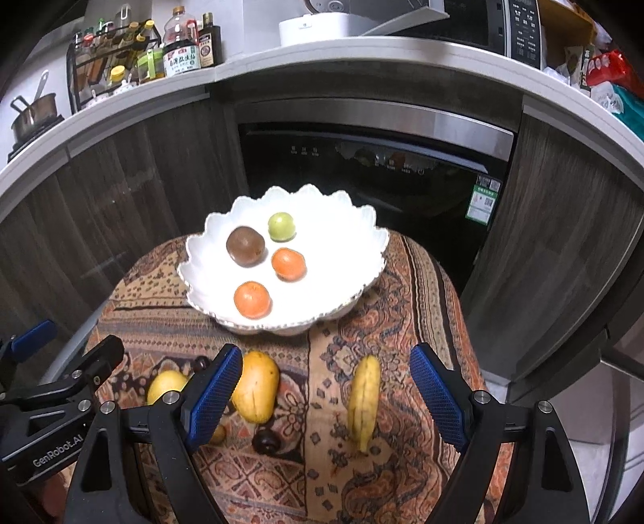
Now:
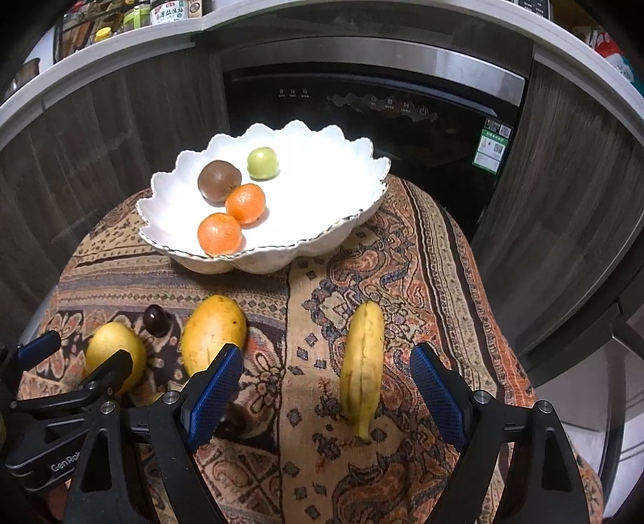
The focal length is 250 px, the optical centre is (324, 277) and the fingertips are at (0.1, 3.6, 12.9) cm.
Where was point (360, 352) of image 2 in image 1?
[362, 394]
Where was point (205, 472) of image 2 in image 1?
[248, 479]
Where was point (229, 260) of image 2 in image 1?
[265, 328]
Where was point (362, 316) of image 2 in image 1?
[364, 368]
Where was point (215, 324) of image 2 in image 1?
[257, 374]
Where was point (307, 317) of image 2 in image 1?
[324, 366]
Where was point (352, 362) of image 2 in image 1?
[356, 400]
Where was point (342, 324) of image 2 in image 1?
[350, 371]
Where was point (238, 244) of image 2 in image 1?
[267, 307]
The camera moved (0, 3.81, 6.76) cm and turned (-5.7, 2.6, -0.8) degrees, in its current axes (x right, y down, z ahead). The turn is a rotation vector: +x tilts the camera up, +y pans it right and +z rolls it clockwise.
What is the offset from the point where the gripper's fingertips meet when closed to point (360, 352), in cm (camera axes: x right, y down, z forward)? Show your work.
Same point in image 1: (362, 394)
Lens distortion: too large to triangulate
Estimated depth ~ 15.6 cm
Right of the camera ~ 2.3 cm
Down from the camera ~ 4.9 cm
From the fingertips = (right, down, depth) - fingertips = (2.3, 4.9, 15.6) - (0.1, 3.6, 12.9) = (2.2, 1.3, 2.7) cm
Would the fingertips close on that exact spot? no
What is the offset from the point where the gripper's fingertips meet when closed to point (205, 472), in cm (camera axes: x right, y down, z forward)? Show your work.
Same point in image 1: (248, 479)
Lens distortion: too large to triangulate
Estimated depth ~ 11.8 cm
Right of the camera ~ -8.3 cm
Down from the camera ~ 13.5 cm
From the fingertips = (right, down, depth) - fingertips = (-8.3, 13.5, 11.8) - (0.1, 3.6, 12.9) = (-8.4, 9.9, -1.1) cm
Would the fingertips close on that exact spot? no
